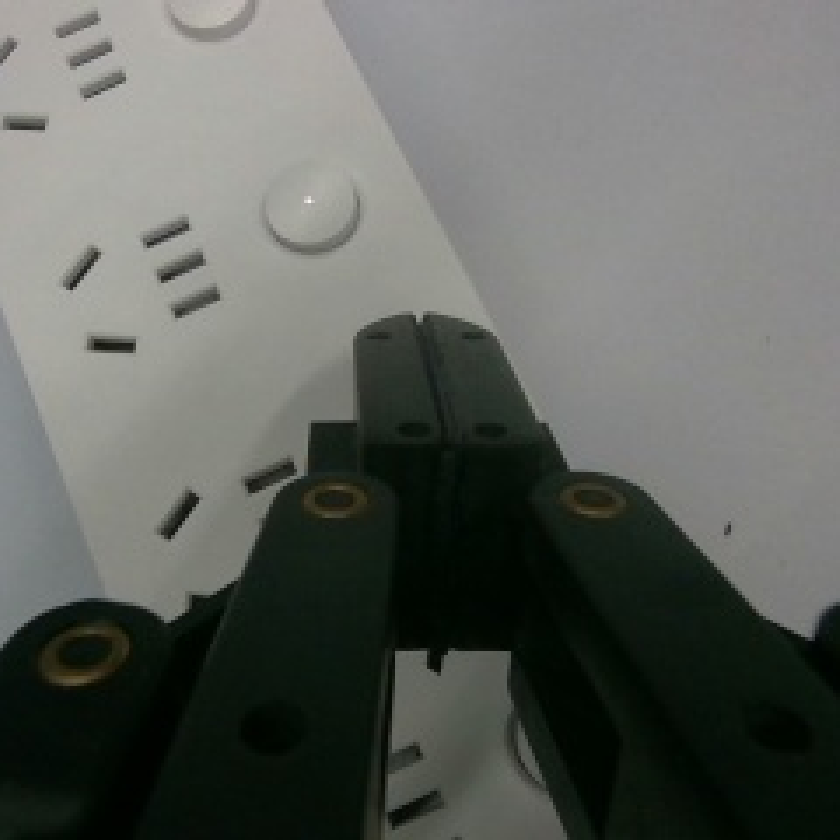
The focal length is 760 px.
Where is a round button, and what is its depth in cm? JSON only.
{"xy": [313, 204], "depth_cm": 11.7}
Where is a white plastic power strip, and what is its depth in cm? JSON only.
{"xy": [208, 232], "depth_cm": 11.9}
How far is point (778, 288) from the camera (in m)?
0.143
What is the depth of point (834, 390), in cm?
13.8
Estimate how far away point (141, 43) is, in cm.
12.7
